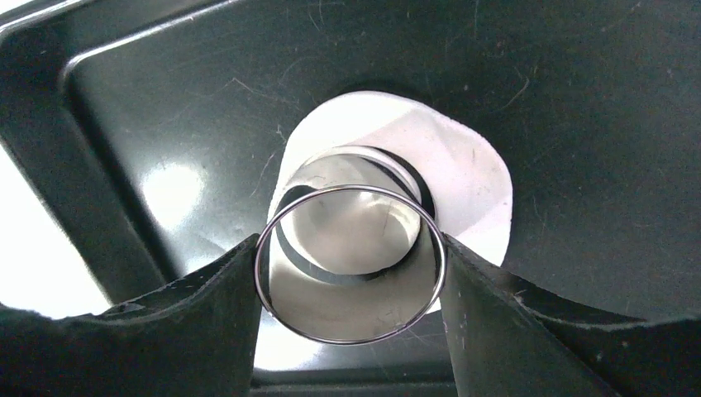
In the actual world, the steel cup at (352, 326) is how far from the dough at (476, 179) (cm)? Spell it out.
eight centimetres
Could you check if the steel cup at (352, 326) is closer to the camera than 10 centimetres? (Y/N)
N
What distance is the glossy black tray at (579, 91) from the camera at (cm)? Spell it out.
thirteen centimetres
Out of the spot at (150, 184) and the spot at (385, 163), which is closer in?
the spot at (385, 163)
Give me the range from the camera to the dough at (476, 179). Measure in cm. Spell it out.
fourteen centimetres
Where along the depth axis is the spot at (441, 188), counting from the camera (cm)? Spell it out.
fourteen centimetres
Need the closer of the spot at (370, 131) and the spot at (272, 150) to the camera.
the spot at (370, 131)
